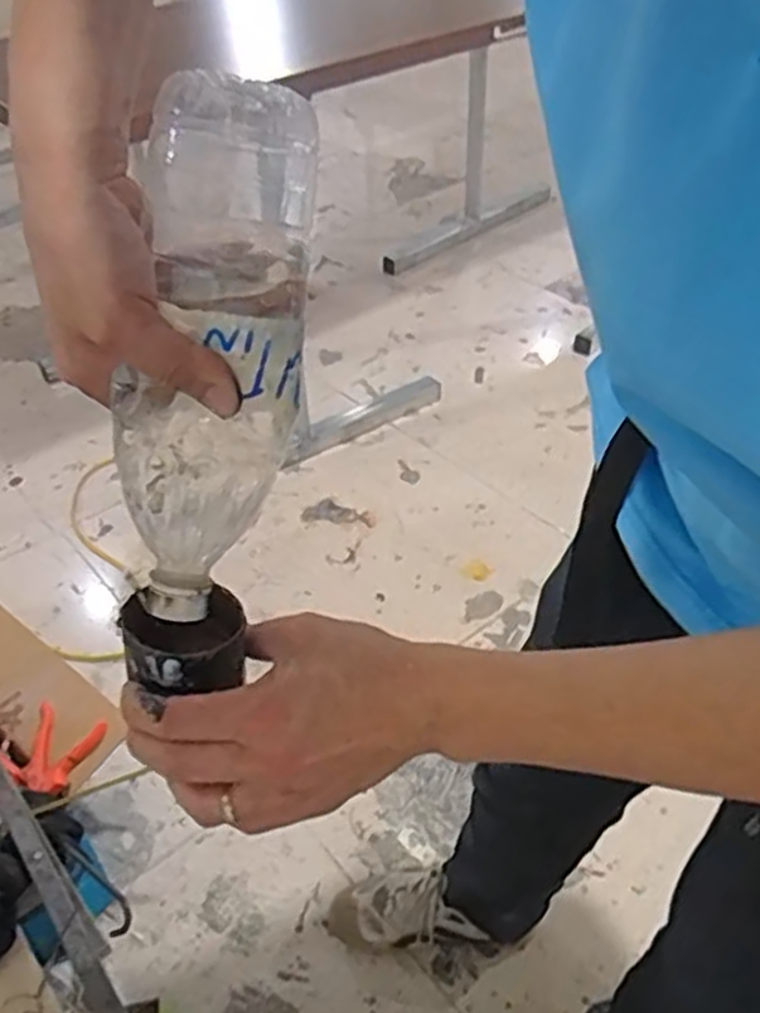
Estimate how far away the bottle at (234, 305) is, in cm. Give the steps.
Opposite edges: (254, 79), (184, 594)
True span ≈ 24.1 cm
Span in the image = sqrt((254 - 184)^2 + (594 - 79)^2) = 520 px
Focal length ≈ 840 px
Depth = focal length * true span / span in the image = 840 * 24.1 / 520 = 38.9 cm
